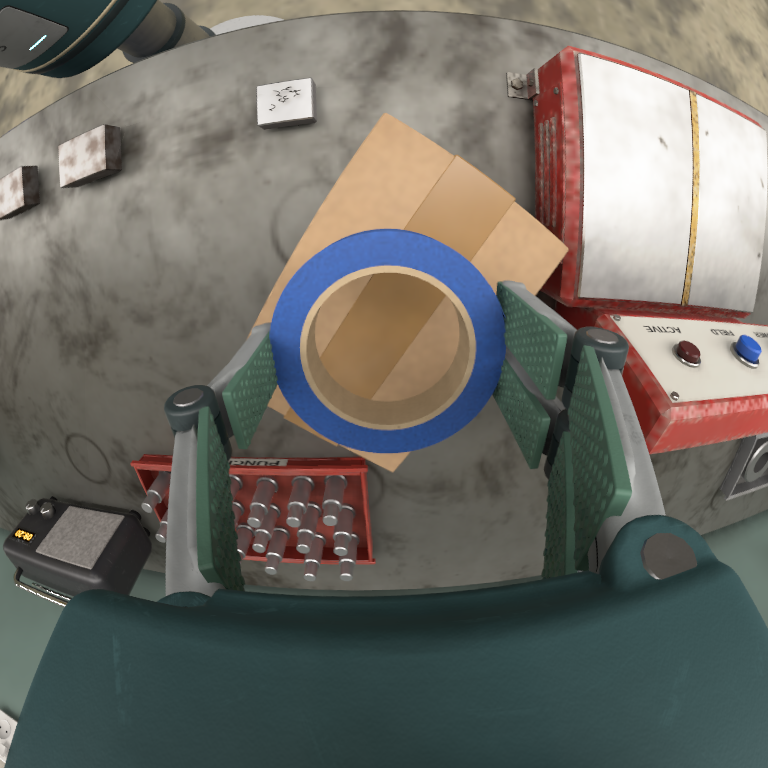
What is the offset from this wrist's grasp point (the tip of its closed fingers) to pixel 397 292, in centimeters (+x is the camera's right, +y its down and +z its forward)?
(0.6, -4.6, 6.5)

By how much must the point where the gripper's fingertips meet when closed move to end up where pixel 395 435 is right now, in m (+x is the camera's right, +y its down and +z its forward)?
(0.004, 0.039, 0.019)

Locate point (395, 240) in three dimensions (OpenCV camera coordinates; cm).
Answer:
(0.5, -6.0, 15.2)

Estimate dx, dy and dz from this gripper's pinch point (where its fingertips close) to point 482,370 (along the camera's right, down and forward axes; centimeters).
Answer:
(4.5, 0.7, 0.3)

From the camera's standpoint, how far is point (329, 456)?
0.431 m

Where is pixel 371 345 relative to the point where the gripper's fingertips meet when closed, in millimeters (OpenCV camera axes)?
(-11, -13, 81)

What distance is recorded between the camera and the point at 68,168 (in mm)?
249

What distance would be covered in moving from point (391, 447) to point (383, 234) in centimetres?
10.7

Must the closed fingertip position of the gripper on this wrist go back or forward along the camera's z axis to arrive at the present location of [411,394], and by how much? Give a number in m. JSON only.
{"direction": "forward", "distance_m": 0.097}

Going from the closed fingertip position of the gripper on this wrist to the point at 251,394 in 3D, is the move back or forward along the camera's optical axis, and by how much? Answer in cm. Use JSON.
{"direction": "back", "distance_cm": 2.9}

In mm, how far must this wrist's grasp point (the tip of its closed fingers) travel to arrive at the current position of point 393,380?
93

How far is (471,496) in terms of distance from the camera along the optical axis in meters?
0.461

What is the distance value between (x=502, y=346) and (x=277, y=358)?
0.107 meters

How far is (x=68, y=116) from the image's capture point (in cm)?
24.4

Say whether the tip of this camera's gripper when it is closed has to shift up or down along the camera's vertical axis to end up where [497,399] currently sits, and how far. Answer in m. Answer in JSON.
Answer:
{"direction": "down", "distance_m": 0.021}

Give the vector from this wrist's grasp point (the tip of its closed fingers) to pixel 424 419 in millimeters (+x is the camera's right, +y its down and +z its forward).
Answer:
(18, 31, 15)

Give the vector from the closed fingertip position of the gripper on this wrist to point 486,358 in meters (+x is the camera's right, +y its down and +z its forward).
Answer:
(0.046, 0.001, 0.001)

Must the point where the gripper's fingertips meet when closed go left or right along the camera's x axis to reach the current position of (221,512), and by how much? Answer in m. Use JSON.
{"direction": "left", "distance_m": 0.044}

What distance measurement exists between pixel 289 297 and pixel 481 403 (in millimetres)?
106

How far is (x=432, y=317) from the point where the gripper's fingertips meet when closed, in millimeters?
84
